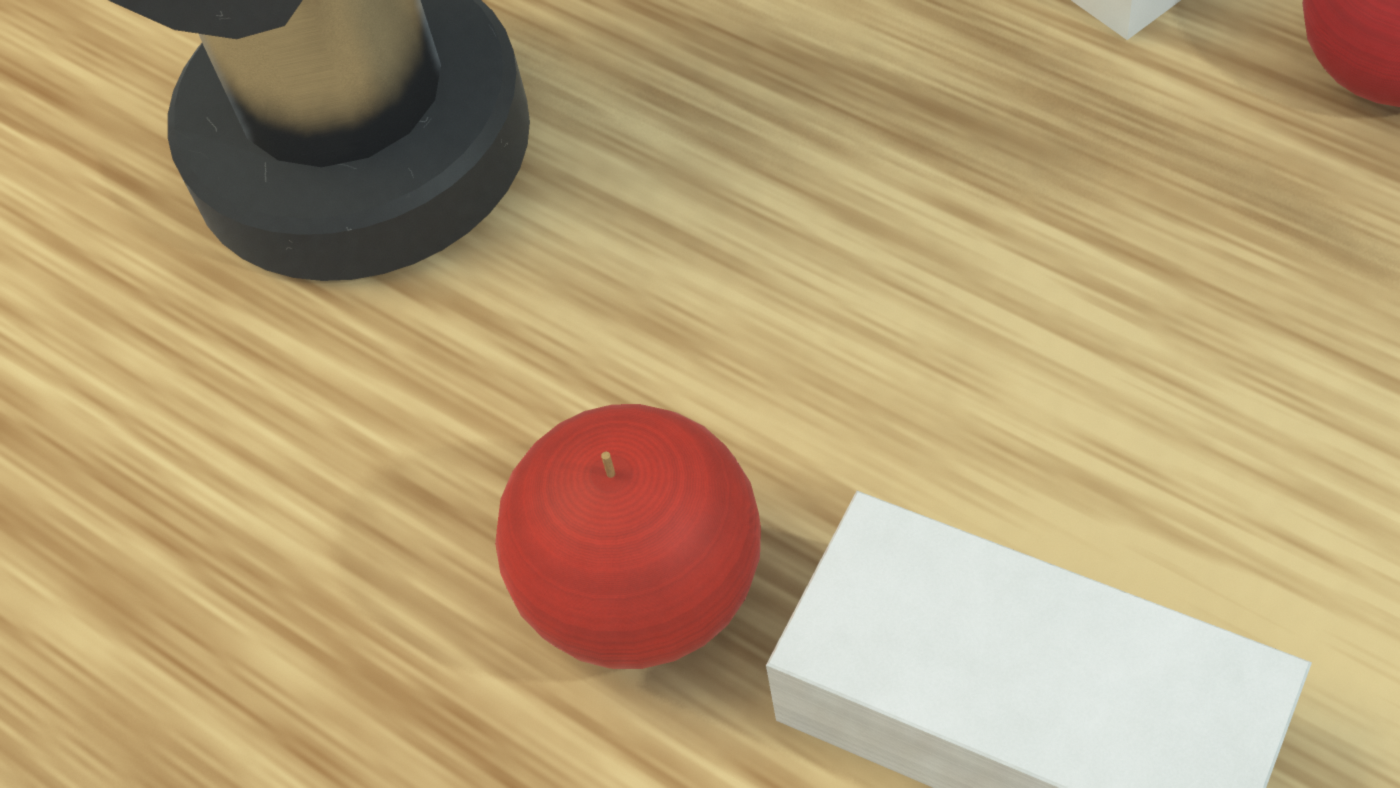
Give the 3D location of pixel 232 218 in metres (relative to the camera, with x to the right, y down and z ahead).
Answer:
(-0.163, -0.061, 0.661)

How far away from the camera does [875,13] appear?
723 mm

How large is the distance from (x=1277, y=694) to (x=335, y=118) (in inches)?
14.01

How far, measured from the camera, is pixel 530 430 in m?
0.637

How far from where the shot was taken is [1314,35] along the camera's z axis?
65.3 centimetres

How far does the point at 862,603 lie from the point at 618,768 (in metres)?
0.091

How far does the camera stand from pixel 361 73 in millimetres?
635

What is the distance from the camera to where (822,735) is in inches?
22.12

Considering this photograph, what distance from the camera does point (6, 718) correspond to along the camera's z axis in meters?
0.599

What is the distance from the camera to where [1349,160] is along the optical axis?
662 mm

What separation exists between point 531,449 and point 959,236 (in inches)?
7.35

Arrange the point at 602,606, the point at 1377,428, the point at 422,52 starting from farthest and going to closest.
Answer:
the point at 422,52
the point at 1377,428
the point at 602,606

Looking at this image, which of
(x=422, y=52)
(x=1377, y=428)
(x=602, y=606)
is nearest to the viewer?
(x=602, y=606)

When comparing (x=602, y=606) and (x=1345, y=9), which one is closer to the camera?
(x=602, y=606)

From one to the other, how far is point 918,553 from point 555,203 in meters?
0.215

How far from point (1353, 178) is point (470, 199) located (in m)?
0.308

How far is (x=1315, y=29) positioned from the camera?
2.137 feet

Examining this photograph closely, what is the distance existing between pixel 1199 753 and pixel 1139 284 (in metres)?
0.190

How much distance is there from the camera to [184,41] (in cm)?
75.5

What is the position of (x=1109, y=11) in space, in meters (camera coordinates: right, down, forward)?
(0.151, -0.141, 0.700)

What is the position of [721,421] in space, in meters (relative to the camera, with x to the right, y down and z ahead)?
(0.007, 0.009, 0.631)

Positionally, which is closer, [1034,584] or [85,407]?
[1034,584]

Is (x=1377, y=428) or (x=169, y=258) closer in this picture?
(x=1377, y=428)
